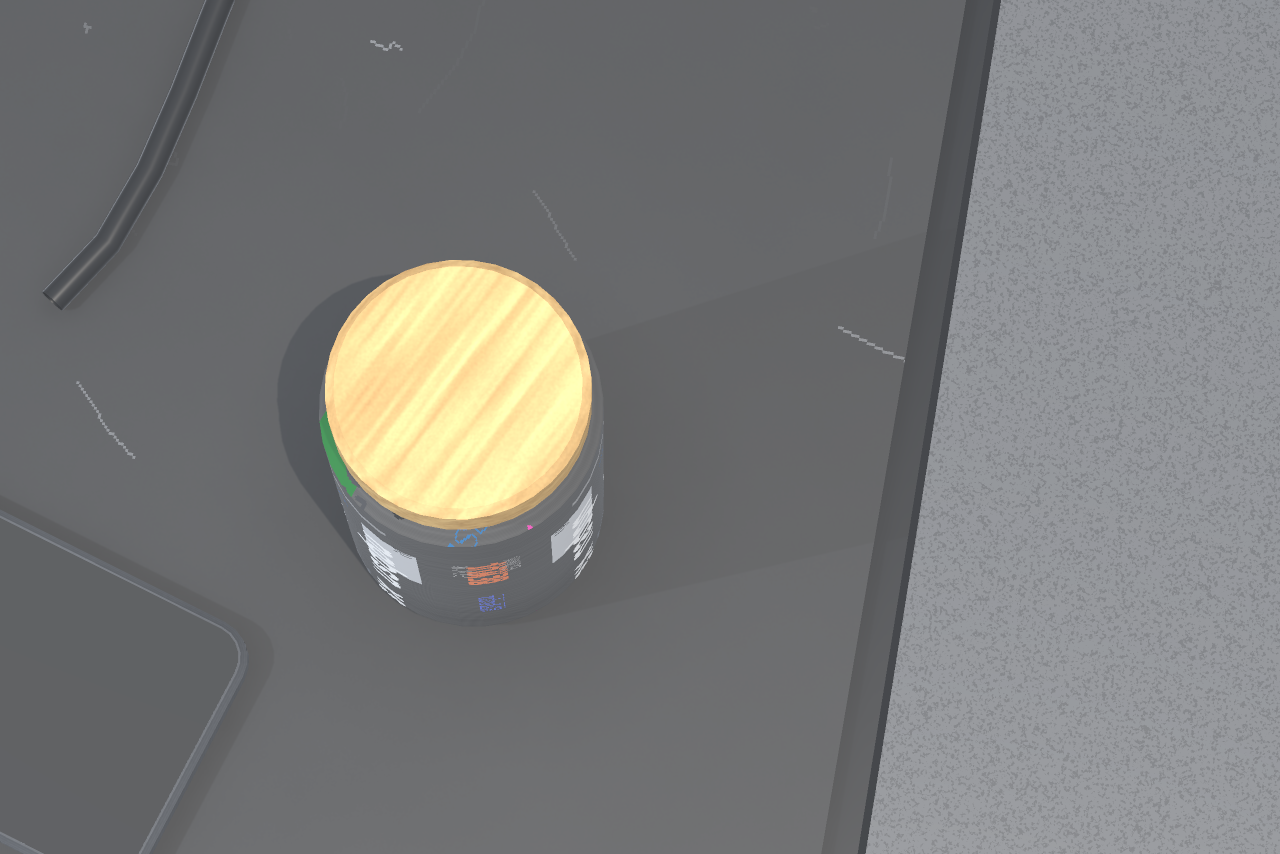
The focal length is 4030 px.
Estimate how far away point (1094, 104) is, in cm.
170.5
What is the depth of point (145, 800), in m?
0.967
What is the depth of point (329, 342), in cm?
100.1
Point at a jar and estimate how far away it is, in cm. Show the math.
Pixel: (466, 441)
Endpoints: (323, 443), (603, 443)
Size in pixels = 603 - 323 = 280 px
Actual size ≈ 6.2 cm
Depth = focal length × actual size / size in pixels = 4030 × 6.2 / 280 = 89.2 cm
